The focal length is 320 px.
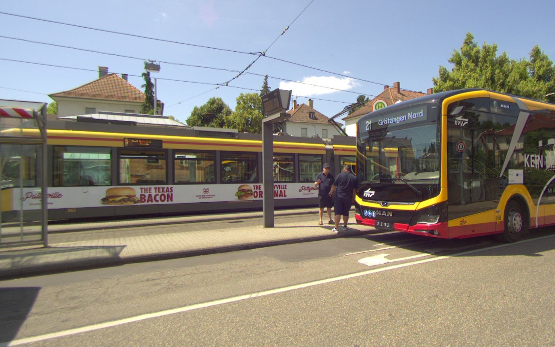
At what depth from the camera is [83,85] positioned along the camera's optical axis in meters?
38.8

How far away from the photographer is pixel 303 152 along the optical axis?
14.8 meters

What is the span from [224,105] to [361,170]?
6538cm

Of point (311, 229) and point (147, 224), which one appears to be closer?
point (311, 229)

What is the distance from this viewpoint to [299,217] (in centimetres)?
1119

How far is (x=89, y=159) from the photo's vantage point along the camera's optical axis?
1095 cm

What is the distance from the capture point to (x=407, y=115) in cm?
659

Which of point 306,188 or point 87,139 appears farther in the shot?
point 306,188

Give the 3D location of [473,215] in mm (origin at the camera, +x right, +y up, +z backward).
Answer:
(3954, -815, -6321)

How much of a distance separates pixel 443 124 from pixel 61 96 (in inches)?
1629

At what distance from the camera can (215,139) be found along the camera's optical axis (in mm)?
12871

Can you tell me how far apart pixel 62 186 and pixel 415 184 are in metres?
10.4

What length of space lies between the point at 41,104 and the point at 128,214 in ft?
21.9

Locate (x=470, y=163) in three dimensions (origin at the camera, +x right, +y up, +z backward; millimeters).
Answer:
(3899, 183, -6344)

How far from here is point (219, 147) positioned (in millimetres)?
12932

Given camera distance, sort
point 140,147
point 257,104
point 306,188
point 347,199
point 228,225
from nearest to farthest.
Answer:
point 347,199 < point 228,225 < point 140,147 < point 306,188 < point 257,104

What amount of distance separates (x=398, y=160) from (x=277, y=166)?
8.86 m

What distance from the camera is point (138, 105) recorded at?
3964cm

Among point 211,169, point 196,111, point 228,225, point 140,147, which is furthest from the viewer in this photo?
point 196,111

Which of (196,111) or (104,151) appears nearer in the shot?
(104,151)

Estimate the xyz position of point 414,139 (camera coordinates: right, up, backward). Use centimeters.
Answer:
(280, 66, -647)

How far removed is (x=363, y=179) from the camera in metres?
7.81

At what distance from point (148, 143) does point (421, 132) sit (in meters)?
9.23
